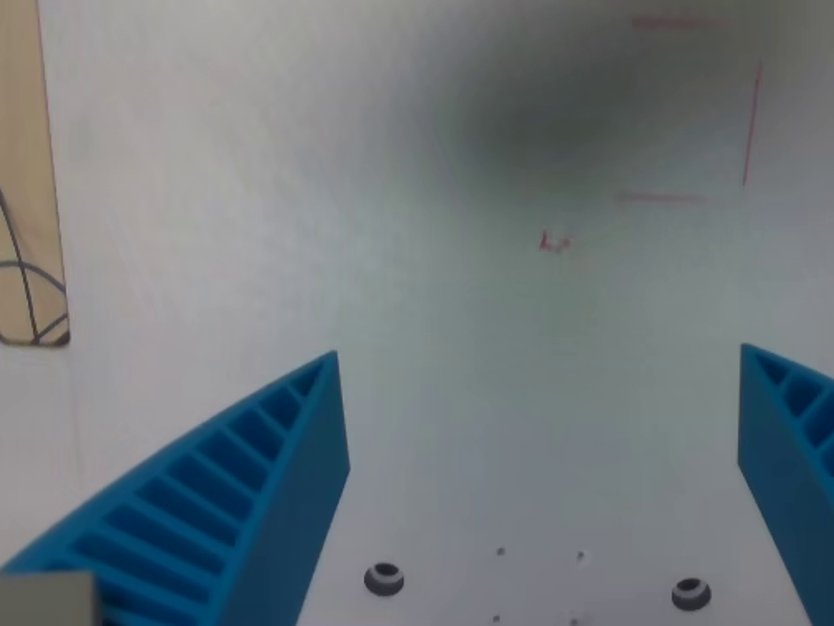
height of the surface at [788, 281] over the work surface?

0.0 centimetres

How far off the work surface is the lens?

38.0 centimetres

